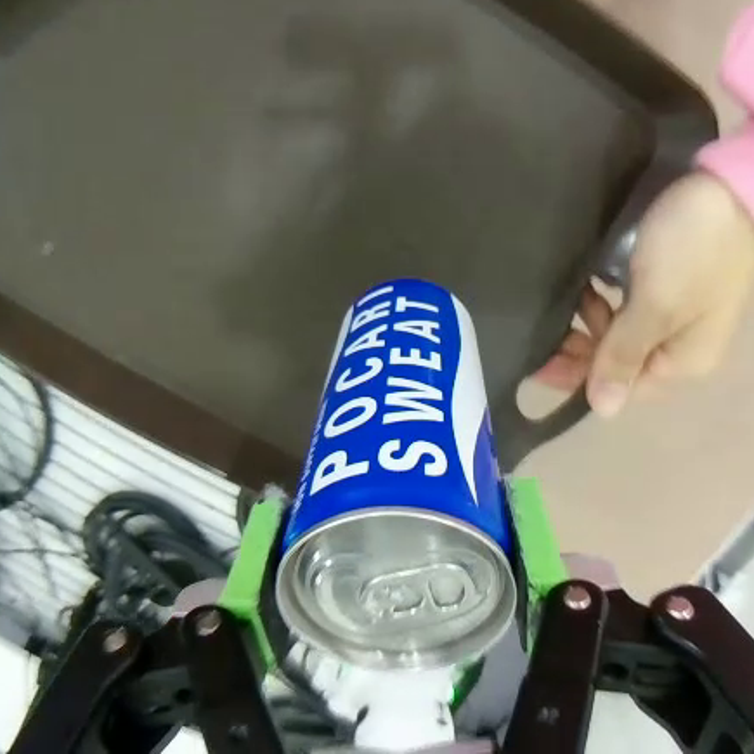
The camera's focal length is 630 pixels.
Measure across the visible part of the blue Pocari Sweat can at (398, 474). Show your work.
Real size ≈ 4.3 cm
Edges: (302, 474), (498, 474)
Size in pixels = 498 − 302 = 196 px
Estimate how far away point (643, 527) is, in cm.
63.0
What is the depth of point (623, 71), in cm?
27.7
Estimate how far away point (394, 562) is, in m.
0.117
